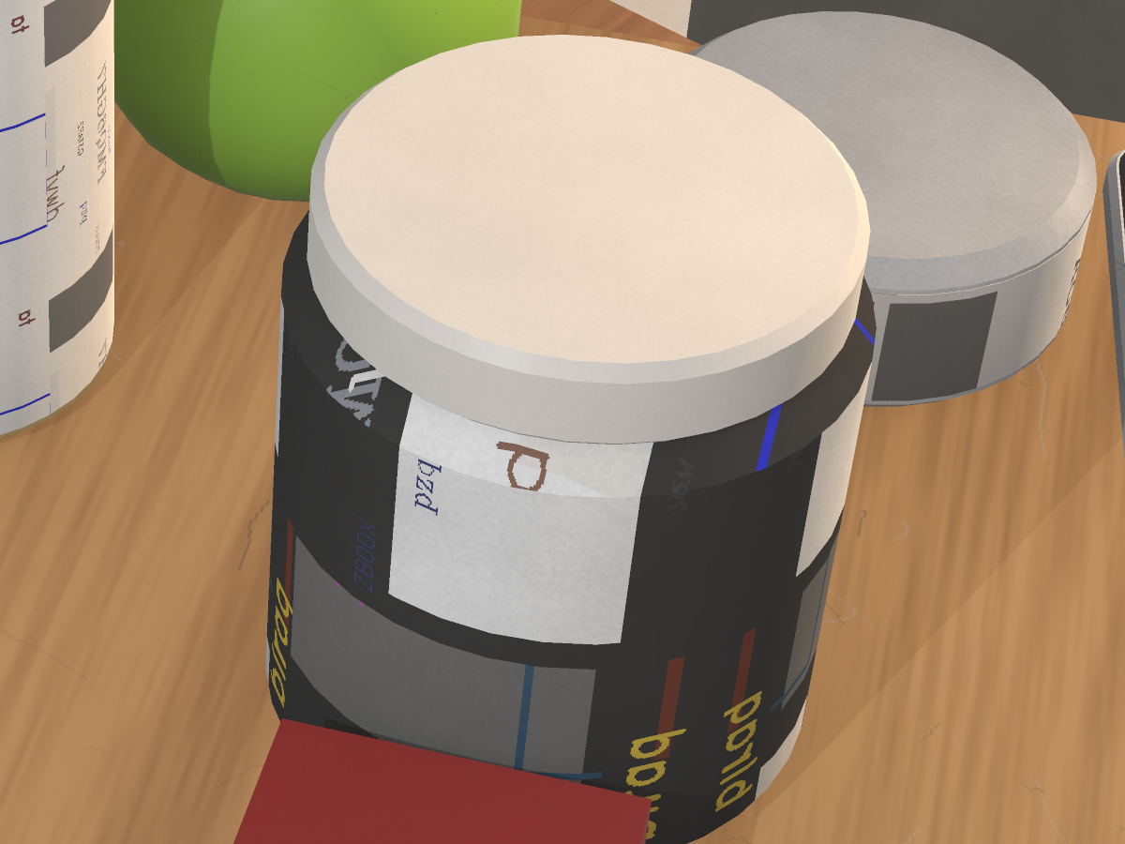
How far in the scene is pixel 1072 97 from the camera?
1668 mm

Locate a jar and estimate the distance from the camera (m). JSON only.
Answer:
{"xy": [568, 420], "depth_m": 0.469}

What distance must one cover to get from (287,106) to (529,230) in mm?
136

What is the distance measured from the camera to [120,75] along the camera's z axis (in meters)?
0.623

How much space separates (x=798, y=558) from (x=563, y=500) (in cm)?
4.7

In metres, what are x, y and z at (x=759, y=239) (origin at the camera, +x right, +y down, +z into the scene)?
(0.028, -0.026, 0.488)

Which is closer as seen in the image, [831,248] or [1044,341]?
[831,248]

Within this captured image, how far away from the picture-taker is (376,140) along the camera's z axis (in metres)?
0.498

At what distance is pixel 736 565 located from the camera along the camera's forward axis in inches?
19.38

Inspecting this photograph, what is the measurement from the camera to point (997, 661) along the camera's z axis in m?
0.577

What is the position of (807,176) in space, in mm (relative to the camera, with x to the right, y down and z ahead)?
(36, -36, 501)

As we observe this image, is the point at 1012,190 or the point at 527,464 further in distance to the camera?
the point at 1012,190

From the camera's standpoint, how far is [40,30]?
1.777 ft

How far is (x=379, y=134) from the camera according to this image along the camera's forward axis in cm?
49.9

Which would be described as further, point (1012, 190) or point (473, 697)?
point (1012, 190)

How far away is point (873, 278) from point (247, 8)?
0.121 meters

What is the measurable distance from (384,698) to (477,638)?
0.024 m

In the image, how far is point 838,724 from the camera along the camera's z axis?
22.14 inches
